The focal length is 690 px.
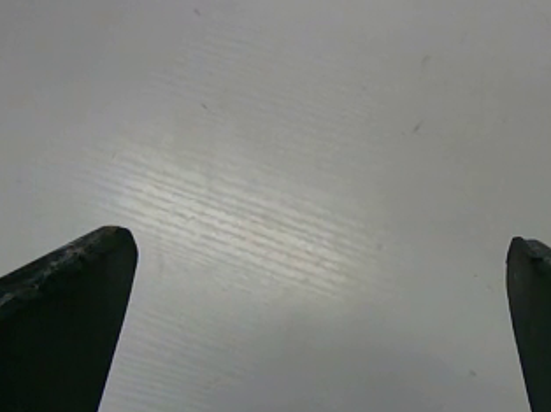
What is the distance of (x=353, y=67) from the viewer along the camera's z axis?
1.251ft

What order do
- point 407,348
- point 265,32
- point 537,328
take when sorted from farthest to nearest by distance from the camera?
point 265,32, point 407,348, point 537,328

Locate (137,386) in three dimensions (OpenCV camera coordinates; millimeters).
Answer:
(-69, 91, 363)

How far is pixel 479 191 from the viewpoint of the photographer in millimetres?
370

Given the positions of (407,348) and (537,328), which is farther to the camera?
(407,348)

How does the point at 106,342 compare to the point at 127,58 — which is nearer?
the point at 106,342

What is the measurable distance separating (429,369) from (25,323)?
286mm

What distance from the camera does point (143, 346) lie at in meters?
0.366

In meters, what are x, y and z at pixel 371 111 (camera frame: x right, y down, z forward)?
(0.053, -0.053, 0.378)

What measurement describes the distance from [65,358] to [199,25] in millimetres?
294

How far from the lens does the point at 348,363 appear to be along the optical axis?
36.1 cm

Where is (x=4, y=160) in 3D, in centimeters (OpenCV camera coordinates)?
(-14.3, -2.5, 38.0)

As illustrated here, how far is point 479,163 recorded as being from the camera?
0.372m

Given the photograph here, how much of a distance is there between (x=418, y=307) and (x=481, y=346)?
39 mm

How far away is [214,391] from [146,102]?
0.518ft

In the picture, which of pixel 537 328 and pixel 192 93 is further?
pixel 192 93

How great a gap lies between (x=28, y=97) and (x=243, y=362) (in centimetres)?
18.3

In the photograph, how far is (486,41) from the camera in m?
0.381

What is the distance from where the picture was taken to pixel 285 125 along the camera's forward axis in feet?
1.241

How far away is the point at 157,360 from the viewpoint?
1.196ft

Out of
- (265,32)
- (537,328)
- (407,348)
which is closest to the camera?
(537,328)

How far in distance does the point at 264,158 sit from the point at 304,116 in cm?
3.2

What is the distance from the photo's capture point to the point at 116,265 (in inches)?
5.79
